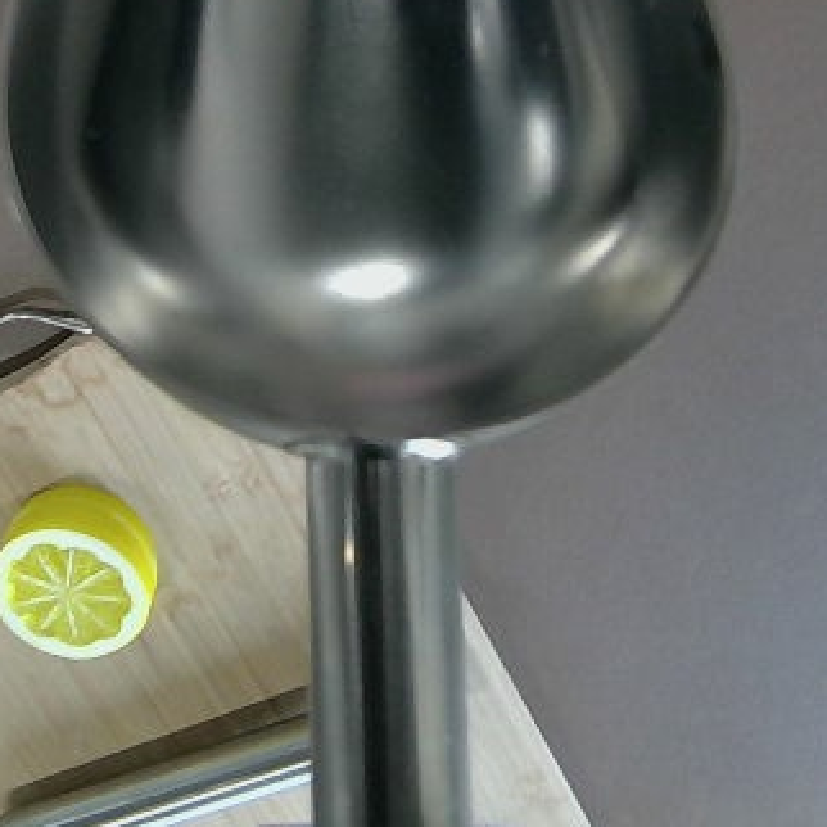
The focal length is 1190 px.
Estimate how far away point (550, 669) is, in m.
0.464
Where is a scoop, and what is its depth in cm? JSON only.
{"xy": [368, 83], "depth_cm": 13.1}
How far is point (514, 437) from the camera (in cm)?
43.0
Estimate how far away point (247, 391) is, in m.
0.141
